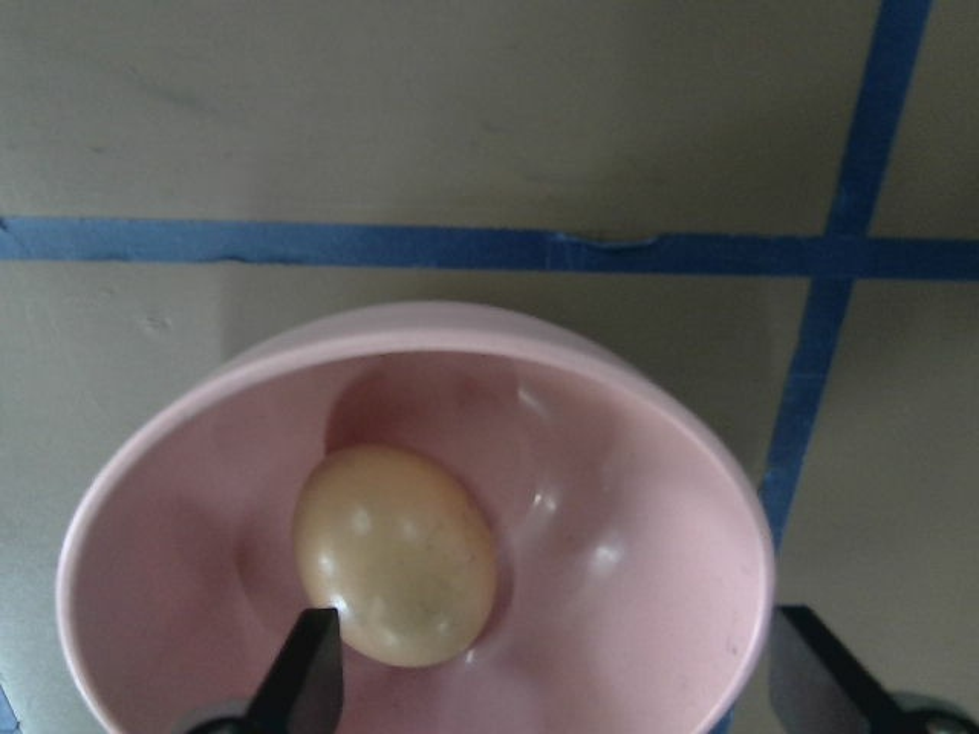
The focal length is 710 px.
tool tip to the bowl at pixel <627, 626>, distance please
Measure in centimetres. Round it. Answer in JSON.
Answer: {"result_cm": 2}
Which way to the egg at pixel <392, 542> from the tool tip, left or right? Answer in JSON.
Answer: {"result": "left"}
